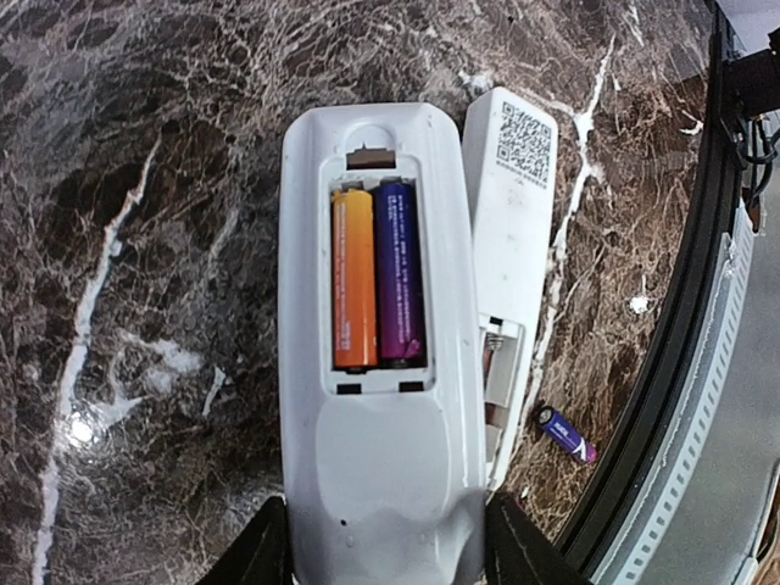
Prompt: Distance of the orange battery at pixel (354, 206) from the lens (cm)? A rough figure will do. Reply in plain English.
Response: Along the camera's viewing axis, the orange battery at pixel (354, 206) is 10cm out.

